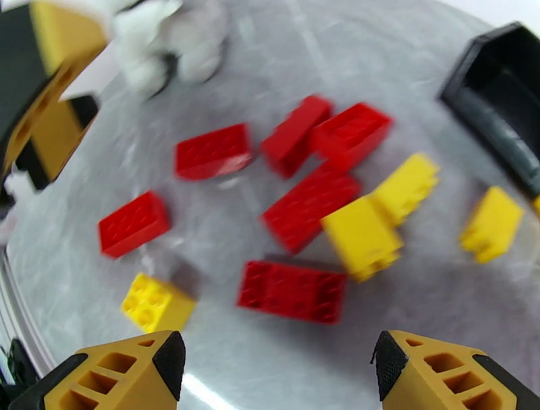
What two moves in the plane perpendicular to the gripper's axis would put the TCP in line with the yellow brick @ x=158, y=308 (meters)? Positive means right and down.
[-0.076, 0.044]
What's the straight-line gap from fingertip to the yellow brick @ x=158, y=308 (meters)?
0.103
